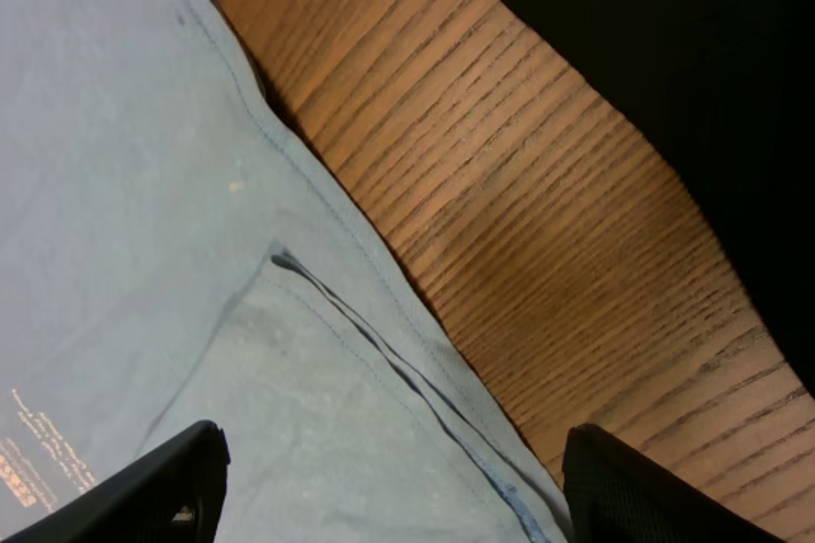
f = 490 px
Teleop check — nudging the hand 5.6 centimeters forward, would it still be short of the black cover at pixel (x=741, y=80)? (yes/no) Yes.
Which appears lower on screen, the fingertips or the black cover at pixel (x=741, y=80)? The fingertips.
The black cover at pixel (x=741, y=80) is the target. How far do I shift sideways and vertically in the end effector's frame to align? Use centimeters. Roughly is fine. 10 centimeters right / 6 centimeters up.
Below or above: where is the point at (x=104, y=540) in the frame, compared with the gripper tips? Below.
